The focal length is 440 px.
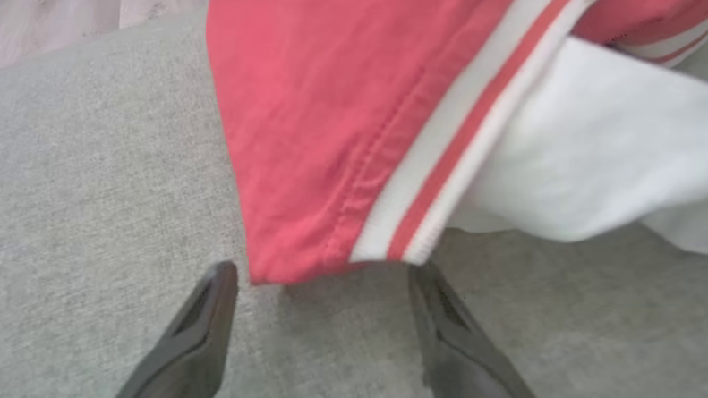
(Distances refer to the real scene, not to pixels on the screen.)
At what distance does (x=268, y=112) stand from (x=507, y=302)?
71 mm

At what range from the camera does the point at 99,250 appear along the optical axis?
0.411ft

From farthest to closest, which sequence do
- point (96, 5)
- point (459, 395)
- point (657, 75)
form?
point (96, 5) → point (657, 75) → point (459, 395)

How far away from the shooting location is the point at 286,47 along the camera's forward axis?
0.316 ft

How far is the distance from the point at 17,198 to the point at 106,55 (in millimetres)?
119

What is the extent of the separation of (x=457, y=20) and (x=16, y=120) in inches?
7.98

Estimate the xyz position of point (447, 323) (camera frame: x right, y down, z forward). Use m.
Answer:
(0.018, 0.024, 0.083)

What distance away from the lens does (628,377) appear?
0.09 m

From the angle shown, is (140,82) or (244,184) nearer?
(244,184)

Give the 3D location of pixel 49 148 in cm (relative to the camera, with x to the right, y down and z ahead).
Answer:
(-12.2, -2.1, 16.7)

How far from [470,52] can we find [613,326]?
69mm

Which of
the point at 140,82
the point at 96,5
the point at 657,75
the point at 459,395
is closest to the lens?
the point at 459,395

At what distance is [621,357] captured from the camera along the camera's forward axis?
0.10 m

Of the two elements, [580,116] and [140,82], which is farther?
[140,82]

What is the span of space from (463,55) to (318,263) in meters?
0.05

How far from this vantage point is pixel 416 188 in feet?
0.28

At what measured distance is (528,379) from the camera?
93 millimetres

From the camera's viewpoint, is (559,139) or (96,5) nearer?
(559,139)

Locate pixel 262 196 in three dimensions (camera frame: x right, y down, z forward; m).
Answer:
(-0.020, -0.001, 0.096)

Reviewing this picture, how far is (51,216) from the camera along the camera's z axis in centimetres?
13.8

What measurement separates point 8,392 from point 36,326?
0.02 meters

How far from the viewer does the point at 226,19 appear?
0.11m

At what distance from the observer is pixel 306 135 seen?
0.09 meters
